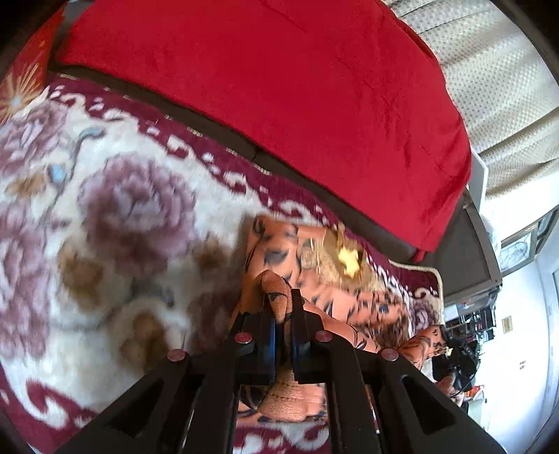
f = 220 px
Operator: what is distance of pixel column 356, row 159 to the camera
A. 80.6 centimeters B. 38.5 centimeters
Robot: B
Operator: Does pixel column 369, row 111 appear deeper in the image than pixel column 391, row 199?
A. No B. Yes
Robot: A
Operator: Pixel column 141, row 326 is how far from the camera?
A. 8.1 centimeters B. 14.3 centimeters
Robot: B
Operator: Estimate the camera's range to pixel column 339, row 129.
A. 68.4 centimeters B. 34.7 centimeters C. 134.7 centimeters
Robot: B
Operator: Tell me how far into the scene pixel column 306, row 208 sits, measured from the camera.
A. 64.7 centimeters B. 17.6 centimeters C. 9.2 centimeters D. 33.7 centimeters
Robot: D
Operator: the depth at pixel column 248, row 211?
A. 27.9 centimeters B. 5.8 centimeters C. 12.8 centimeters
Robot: A
